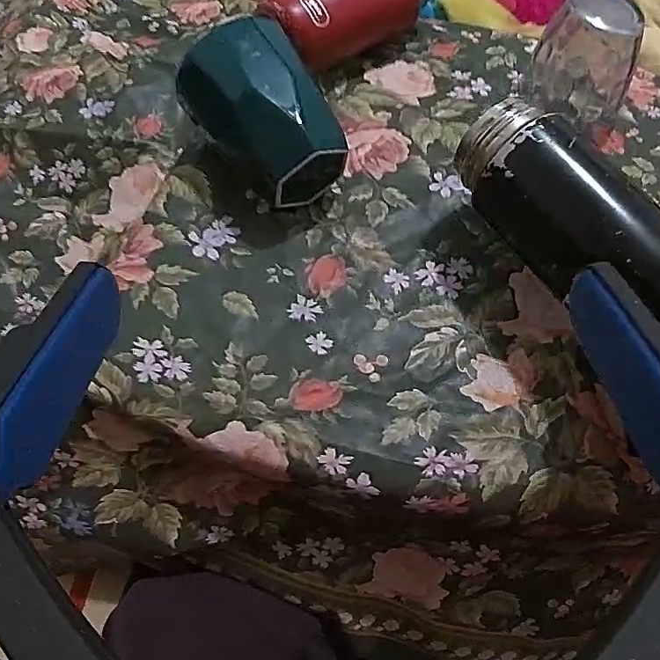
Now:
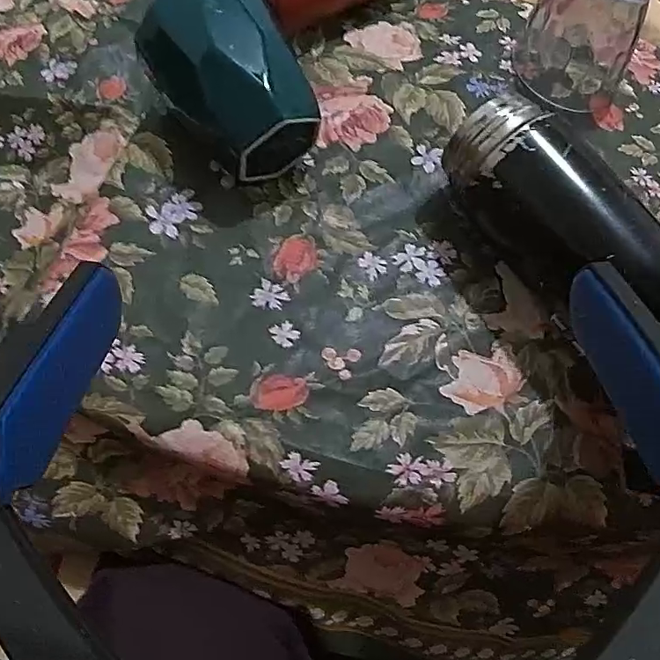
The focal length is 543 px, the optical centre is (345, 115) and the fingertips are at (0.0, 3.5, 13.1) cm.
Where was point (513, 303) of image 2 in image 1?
[525, 311]
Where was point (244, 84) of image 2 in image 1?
[279, 119]
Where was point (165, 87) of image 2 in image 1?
[204, 123]
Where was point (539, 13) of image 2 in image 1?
[542, 48]
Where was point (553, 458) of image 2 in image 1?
[566, 450]
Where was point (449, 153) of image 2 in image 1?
[459, 161]
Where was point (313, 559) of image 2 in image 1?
[342, 564]
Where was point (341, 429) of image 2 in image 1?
[372, 426]
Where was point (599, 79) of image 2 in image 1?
[600, 107]
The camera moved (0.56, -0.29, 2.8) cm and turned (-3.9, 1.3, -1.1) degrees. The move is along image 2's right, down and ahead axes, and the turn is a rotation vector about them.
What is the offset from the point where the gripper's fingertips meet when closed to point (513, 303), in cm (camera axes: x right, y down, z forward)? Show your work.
In image 1: (525, 311)
Lens distortion: too large to triangulate
Depth by eye ≈ 22.5 cm
Right of the camera ≈ 7.6 cm
Down from the camera ≈ 8.5 cm
Offset = (right, down, depth) − fingertips = (7.6, 8.5, 22.5) − (0.0, 3.5, 13.1) = (7.6, 5.0, 9.4) cm
Would closing now pinch that exact spot? no
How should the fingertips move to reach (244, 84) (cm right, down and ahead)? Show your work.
In image 1: (279, 119)
Lens distortion: small
Without the rotation = (279, 119) rotated by (3.9, -1.3, 1.1) degrees = (267, 81)
Disparity in x = 267 − 244 = 23 px
Pixels from centre = 267 − 345 = -78 px
Depth = (focal length × move right − pixels from centre × move ahead) / disparity = (543 × 0.56 − (-78) × 2.8) / 23 = (304.08 − (-218.4)) / 23 = 522.48 / 23 = 22.7 cm
Right of the camera = (x − centre x) × depth / focal length = (244 − 345) × 22.7 / 543 = -4.2 cm
Down from the camera = (y − centre y) × depth / focal length = (84 − 115) × 22.7 / 543 = -1.3 cm
Offset = (right, down, depth) − fingertips = (-4.2, -1.3, 22.7) − (0.0, 3.5, 13.1) = (-4.2, -4.8, 9.6) cm
Would closing now pinch that exact spot? no
